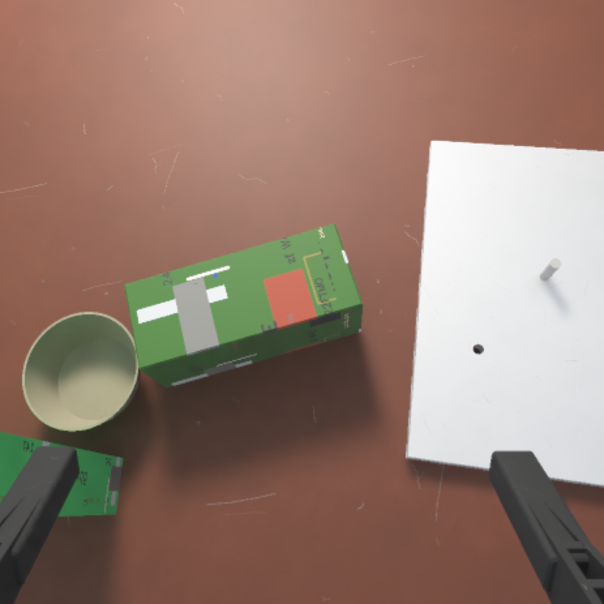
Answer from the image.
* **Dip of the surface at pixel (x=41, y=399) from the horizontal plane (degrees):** 73°
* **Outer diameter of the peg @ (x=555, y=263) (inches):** 0.2 inches
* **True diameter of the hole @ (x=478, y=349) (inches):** 0.2 inches
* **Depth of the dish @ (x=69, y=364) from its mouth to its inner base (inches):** 0.9 inches
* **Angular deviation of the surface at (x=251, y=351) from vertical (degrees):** 0°
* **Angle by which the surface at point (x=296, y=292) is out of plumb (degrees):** 90°
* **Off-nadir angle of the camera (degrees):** 20°
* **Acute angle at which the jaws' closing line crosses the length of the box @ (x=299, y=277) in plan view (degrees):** 15°
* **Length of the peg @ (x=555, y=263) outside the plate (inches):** 0.7 inches
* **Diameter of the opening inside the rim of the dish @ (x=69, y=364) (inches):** 2.4 inches
